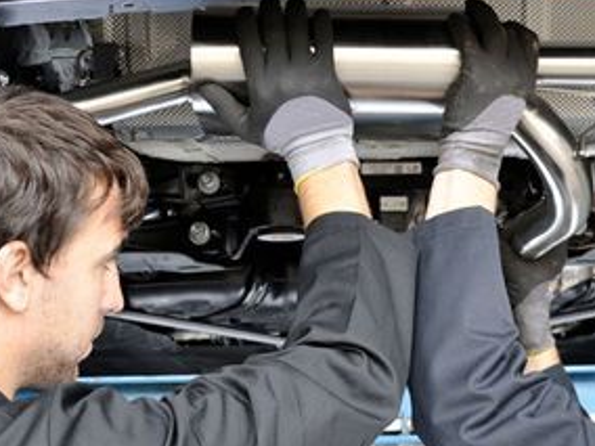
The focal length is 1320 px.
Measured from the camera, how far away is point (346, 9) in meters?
1.47

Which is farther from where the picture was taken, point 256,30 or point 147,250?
point 147,250

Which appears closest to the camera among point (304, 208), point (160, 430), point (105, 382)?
point (160, 430)

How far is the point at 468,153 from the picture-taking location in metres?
1.37

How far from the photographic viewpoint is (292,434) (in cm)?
114

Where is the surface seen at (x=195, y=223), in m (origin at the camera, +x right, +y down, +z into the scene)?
(-0.17, 0.00, 2.22)

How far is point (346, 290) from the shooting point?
4.05 feet

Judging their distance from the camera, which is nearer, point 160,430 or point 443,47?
point 160,430

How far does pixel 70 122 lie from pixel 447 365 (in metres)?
0.43

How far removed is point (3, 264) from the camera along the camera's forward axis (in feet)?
3.80

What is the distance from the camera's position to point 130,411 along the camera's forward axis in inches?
44.8

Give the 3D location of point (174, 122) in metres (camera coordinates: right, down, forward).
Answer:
(-0.16, -0.13, 1.70)

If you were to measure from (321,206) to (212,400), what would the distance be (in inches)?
10.4

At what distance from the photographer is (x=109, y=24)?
1623 mm

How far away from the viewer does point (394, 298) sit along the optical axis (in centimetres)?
125

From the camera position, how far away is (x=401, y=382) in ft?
4.08

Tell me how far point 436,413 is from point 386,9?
0.46 meters

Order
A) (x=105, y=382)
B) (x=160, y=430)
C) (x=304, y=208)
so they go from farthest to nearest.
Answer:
(x=105, y=382), (x=304, y=208), (x=160, y=430)

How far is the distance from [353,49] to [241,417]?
0.43m

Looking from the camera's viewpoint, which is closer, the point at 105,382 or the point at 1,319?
the point at 1,319

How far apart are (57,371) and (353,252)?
298mm

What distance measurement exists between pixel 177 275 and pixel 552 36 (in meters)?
1.05

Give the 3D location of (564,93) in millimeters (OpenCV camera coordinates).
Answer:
(341, -166, 1658)
